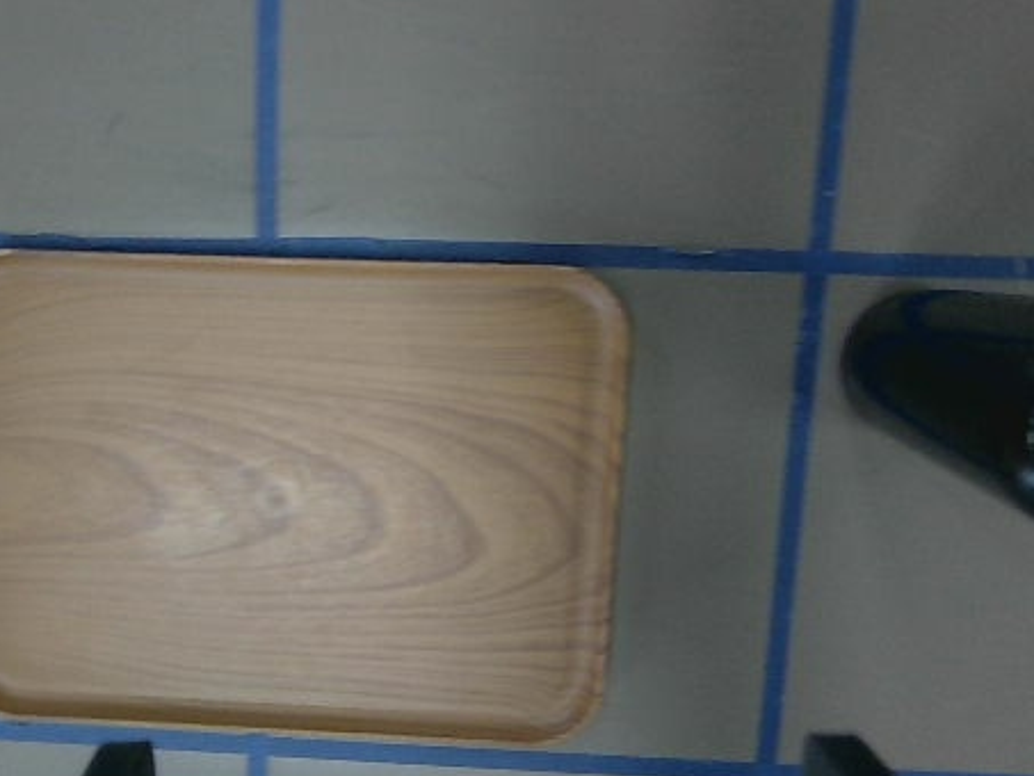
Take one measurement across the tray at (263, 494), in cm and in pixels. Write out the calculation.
Real span ≈ 22.4 cm
Opposite edges: (274, 729), (288, 262)
Span in pixels = √((288 - 274)² + (729 - 262)²) = 467 px
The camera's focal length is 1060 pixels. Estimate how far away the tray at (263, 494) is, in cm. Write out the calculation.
Distance from the camera = focal length × real span / span in pixels = 1060 × 22.4 / 467 = 50.8 cm
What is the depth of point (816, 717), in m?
0.492
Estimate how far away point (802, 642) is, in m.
0.487
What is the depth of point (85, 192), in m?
0.475
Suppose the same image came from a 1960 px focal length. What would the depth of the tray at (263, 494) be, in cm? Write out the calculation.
Distance from the camera = focal length × real span / span in pixels = 1960 × 22.4 / 467 = 94.0 cm
